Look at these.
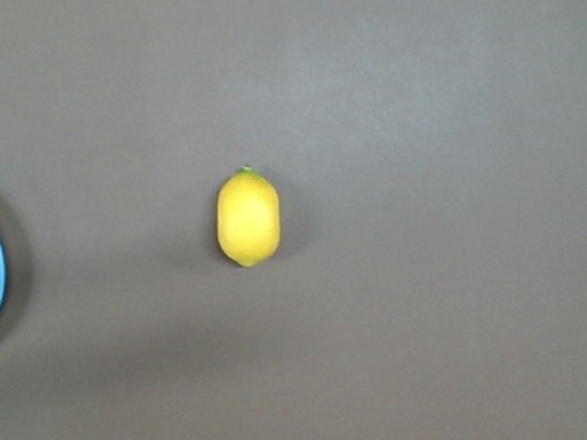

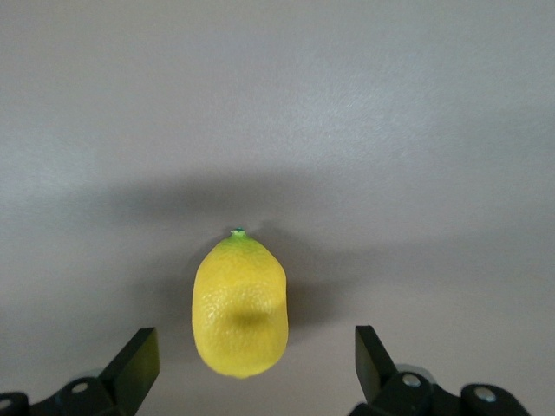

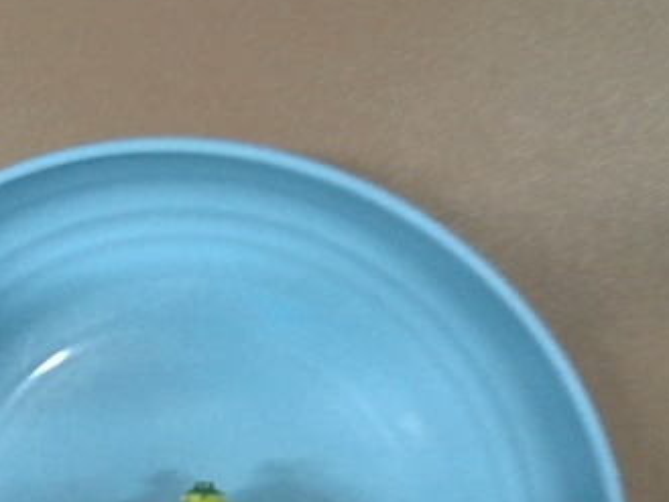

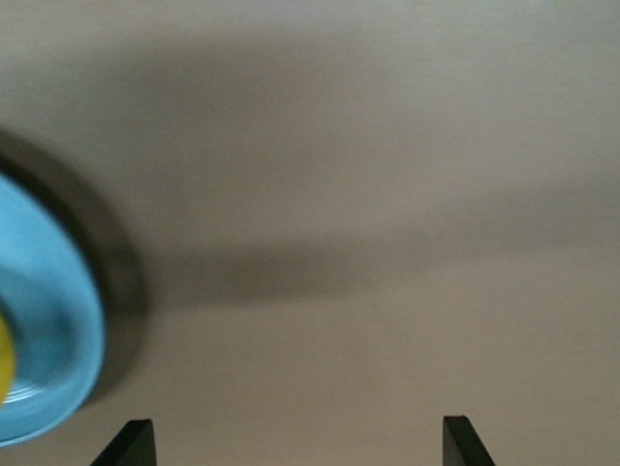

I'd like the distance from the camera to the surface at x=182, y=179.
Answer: Around 26.5 centimeters
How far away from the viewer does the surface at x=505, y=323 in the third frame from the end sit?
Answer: Around 24.1 centimeters
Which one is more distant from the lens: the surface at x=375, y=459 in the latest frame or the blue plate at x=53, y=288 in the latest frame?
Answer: The surface at x=375, y=459 in the latest frame
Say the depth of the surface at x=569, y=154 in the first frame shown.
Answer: Around 59.6 centimeters
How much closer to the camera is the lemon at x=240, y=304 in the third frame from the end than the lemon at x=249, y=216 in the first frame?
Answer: 34.4 centimeters
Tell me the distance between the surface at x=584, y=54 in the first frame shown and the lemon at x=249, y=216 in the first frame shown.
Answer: Around 36.8 centimeters
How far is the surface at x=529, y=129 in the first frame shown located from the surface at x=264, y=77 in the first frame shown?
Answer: Around 26.7 centimeters
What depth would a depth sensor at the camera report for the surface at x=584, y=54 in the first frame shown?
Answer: Around 58.8 centimeters
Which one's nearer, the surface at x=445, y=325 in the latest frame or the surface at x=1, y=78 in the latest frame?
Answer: The surface at x=1, y=78 in the latest frame
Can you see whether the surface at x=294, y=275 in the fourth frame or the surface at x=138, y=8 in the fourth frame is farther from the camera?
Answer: The surface at x=294, y=275 in the fourth frame
